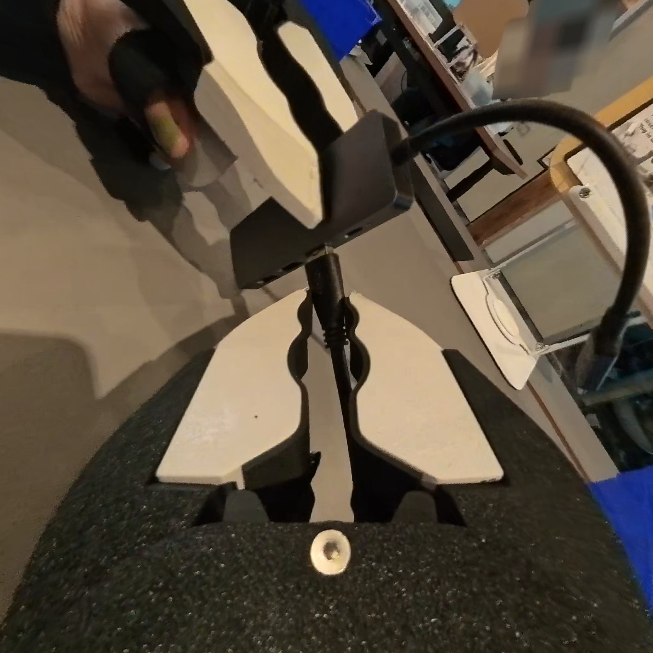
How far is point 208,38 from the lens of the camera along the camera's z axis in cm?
10.1

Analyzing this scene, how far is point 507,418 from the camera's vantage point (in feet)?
0.241

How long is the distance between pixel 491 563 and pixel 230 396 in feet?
0.193

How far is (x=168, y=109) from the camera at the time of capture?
12.2 cm

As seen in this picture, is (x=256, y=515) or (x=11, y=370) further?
(x=11, y=370)

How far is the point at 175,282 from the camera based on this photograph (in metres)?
0.177

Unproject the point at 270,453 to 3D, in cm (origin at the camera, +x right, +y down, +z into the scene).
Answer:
(-1.1, 2.5, 6.7)

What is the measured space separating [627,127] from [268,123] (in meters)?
0.484

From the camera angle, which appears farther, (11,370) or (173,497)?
(11,370)

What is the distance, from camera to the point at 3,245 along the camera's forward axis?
0.135 m

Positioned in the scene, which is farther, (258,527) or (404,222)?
(404,222)

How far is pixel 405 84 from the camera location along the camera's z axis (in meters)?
2.021

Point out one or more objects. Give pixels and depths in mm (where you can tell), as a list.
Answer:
- black USB cable plug (327, 289)
- hub (365, 178): 107 mm

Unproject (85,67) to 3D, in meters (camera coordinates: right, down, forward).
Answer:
(-0.114, -0.123, 0.158)

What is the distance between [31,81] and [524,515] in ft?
0.917

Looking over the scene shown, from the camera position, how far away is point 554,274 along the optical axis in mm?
3303

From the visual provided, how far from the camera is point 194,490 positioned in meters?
0.061

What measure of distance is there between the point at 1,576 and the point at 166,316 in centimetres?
10.3
